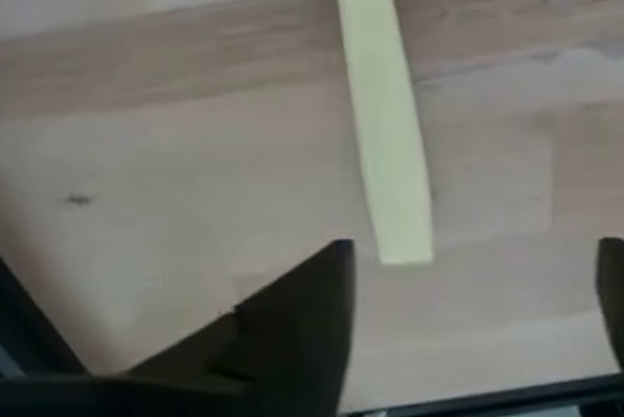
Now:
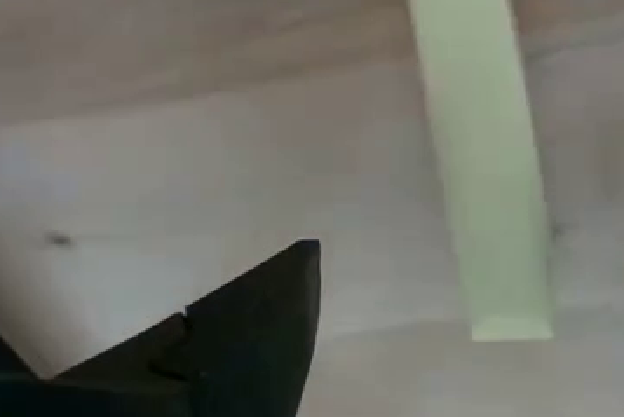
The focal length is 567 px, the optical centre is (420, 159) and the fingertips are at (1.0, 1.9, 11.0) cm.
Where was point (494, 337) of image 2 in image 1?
[394, 263]
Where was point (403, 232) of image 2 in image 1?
[324, 191]
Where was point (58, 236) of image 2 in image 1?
[78, 197]
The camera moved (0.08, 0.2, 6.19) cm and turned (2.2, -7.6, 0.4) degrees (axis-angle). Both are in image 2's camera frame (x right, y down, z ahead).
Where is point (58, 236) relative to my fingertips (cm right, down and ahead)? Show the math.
In image 1: (78, 197)
Lens distortion: small
Without the rotation = (78, 197) rotated by (-2.2, 7.6, -0.4) degrees = (173, 218)
Disparity in x = 173 - 58 = 115 px
Pixels from centre = 173 - 420 = -247 px
Depth = (focal length · move right - pixels from centre · move ahead) / disparity = (567 · 0.08 - (-247) · 6.19) / 115 = (45.36 - (-1528.93)) / 115 = 1574.29 / 115 = 13.7 cm
Right of the camera ≈ -8.9 cm
Down from the camera ≈ 1.9 cm
From the fingertips = (right, down, depth) - fingertips = (-8.9, 1.9, 13.7) - (1.0, 1.9, 11.0) = (-9.9, 0.0, 2.7) cm
Between the fingers? no
